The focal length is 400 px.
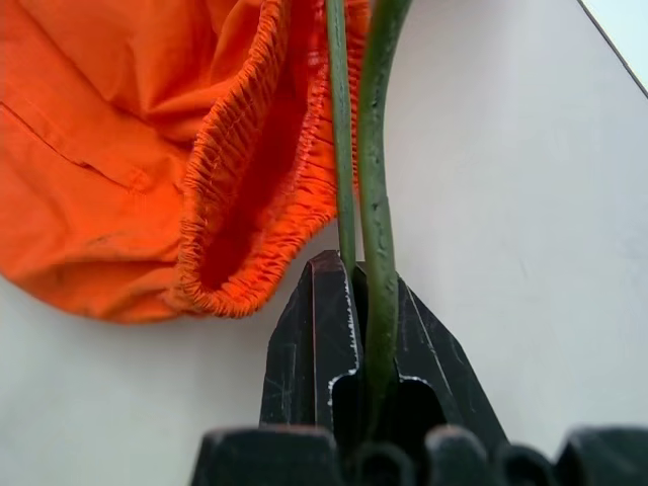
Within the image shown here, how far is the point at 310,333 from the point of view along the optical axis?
0.065 m

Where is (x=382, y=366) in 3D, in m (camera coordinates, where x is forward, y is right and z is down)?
(0.061, 0.009, 0.019)

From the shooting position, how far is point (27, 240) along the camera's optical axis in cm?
13.9

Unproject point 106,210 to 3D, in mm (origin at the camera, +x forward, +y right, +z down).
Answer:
(147, -79, -11)

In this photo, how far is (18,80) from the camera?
0.162m

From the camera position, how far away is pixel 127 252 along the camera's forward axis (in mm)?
132

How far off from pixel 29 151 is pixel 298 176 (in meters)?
0.122

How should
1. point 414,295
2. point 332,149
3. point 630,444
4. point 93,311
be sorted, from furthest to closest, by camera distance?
1. point 93,311
2. point 332,149
3. point 414,295
4. point 630,444

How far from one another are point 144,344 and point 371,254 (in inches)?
4.64

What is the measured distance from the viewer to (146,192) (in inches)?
5.97

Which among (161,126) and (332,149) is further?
(161,126)

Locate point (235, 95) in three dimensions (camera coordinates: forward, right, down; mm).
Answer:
(95, -20, -34)

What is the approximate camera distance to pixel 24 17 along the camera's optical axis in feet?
0.548

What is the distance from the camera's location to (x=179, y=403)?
0.482ft

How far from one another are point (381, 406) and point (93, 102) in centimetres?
16.7

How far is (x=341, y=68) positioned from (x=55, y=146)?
0.125 metres

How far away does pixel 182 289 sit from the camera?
8.0 cm

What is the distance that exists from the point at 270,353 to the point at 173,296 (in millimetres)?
29

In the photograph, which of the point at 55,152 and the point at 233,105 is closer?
the point at 233,105

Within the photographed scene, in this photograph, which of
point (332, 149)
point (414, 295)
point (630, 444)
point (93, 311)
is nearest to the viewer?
point (630, 444)

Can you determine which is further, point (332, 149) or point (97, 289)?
point (97, 289)

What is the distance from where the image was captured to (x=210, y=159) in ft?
0.313

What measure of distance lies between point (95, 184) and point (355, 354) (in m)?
0.134
